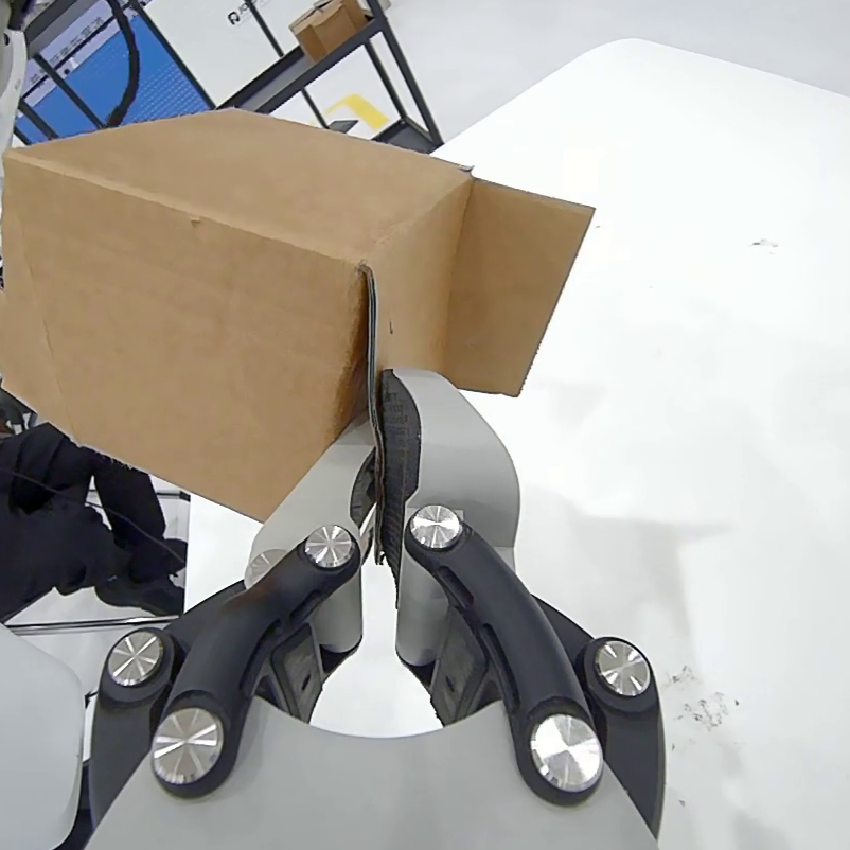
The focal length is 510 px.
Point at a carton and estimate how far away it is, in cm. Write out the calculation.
Pixel: (336, 16)
Edges: (299, 45), (357, 2)
Apparent size = √((357 − 299)² + (45 − 2)²) = 72 px
Physical size ≈ 16.3 cm
Depth = focal length × physical size / apparent size = 510 × 16.3 / 72 = 115.5 cm
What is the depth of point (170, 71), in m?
2.98
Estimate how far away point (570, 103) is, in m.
0.52
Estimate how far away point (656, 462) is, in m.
0.26
